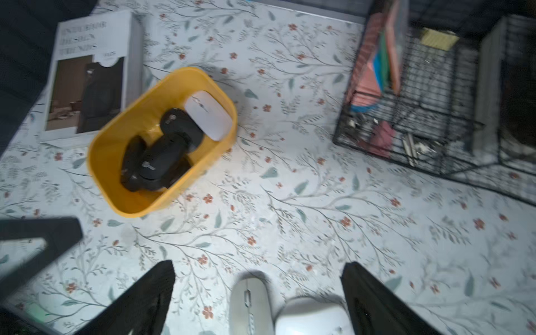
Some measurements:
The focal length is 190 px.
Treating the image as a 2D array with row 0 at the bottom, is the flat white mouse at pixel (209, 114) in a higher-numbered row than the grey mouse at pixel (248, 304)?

yes

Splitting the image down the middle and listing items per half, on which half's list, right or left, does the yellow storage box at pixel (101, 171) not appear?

right

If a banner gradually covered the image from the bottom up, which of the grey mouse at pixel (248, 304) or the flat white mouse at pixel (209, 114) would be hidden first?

the grey mouse

